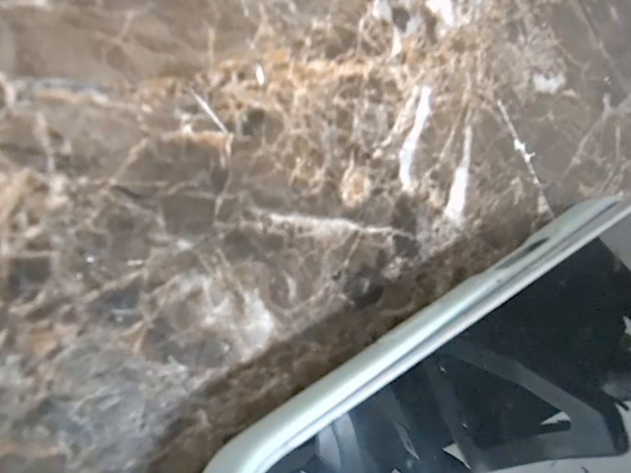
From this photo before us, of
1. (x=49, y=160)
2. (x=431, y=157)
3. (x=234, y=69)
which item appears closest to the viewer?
(x=49, y=160)

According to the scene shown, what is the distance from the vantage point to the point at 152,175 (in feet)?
0.321

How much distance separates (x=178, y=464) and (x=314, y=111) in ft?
0.216

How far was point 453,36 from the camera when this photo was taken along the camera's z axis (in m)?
0.151

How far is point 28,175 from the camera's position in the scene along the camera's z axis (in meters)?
0.086

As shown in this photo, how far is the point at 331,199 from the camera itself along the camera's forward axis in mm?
121

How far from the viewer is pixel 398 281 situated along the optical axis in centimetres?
13.0

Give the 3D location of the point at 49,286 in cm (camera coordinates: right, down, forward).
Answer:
(-3.8, 0.7, 8.6)

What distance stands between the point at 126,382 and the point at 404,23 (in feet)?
0.309

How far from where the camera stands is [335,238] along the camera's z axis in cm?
12.1

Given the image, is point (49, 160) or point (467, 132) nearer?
point (49, 160)

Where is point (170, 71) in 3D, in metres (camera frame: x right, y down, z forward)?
(-0.024, -0.025, 0.102)

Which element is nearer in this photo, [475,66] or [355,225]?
[355,225]

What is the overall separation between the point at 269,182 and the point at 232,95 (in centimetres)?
1.6

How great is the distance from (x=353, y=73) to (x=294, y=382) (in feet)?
0.196

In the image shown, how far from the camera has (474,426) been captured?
0.387ft

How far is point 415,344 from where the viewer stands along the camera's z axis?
112 millimetres

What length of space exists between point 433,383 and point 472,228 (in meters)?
0.047

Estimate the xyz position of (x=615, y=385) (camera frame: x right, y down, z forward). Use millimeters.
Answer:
(71, 34, 150)

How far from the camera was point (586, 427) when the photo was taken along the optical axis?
0.141 metres

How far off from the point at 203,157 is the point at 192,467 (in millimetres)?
48

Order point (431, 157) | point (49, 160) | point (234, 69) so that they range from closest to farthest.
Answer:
point (49, 160) < point (234, 69) < point (431, 157)

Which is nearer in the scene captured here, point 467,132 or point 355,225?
point 355,225
